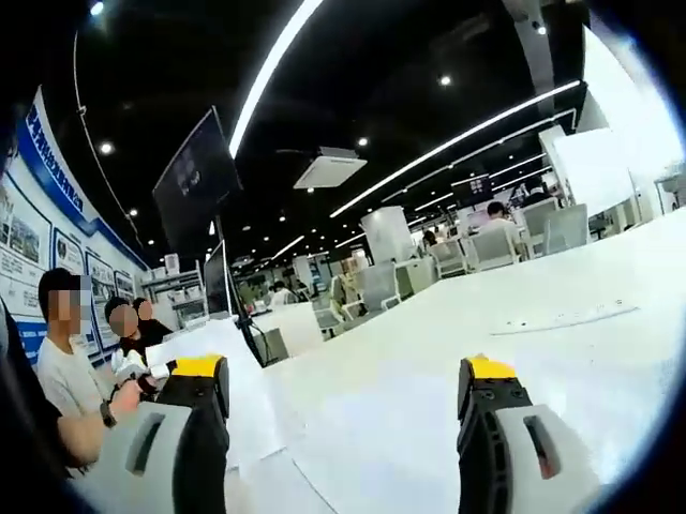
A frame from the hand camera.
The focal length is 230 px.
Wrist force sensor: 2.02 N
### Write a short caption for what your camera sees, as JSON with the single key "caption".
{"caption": "A gripper with yellow-tipped jaws above a white surface in a busy open-plan office"}

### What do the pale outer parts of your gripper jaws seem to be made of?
They seem to be made of plastic.

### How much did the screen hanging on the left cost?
I can't tell what the screen cost from a photo.

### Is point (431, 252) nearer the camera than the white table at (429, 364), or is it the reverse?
white table at (429, 364)

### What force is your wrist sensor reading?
2.02 N

